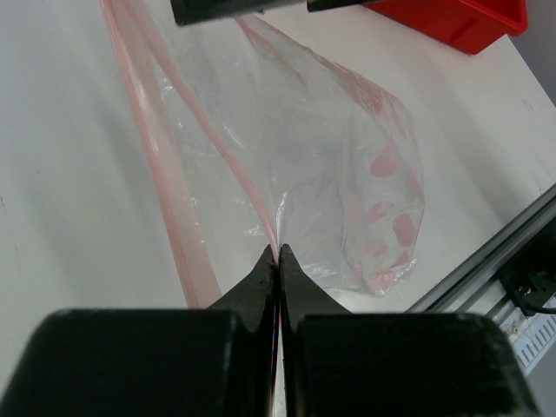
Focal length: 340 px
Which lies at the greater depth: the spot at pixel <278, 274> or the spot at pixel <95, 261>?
spot at pixel <95, 261>
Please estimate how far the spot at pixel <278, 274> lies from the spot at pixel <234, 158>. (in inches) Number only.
10.2
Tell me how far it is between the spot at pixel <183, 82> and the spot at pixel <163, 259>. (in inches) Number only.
7.4
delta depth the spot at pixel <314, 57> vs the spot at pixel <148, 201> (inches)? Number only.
4.6
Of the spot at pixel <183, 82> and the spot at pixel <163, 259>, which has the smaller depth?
spot at pixel <163, 259>
